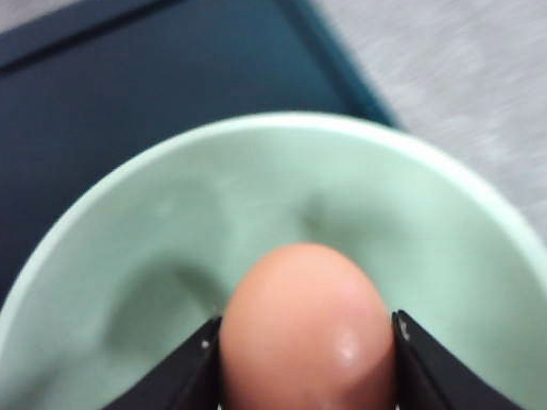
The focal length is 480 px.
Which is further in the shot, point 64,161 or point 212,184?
point 64,161

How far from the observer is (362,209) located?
14.3 cm

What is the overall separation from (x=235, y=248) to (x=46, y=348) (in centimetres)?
5.9

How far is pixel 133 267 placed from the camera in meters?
0.132

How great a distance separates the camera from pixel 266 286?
0.110 meters

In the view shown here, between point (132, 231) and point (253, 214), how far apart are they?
0.121 ft

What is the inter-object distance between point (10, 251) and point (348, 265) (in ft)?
0.371

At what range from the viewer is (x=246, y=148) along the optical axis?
126mm

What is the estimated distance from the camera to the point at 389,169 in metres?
0.127

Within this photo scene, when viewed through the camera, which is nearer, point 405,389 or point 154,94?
point 405,389

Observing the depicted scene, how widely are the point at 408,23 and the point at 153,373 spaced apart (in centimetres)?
17.3

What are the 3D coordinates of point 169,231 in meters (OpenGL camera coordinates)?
(-0.028, -0.007, -0.135)

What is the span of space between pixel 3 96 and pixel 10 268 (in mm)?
60

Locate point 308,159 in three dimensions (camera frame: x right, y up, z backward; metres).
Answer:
(0.010, 0.012, -0.132)

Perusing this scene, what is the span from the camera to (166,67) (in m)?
0.185

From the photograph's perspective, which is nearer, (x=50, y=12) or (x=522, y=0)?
(x=50, y=12)

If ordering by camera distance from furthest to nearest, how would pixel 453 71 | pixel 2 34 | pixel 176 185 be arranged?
pixel 453 71
pixel 2 34
pixel 176 185

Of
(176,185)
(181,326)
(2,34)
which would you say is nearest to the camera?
(176,185)

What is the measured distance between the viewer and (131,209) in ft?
0.396

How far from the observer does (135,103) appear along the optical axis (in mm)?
180

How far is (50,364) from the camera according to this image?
0.115 meters

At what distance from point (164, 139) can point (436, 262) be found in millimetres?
103

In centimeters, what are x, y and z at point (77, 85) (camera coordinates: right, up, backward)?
(-7.0, 4.3, -18.0)
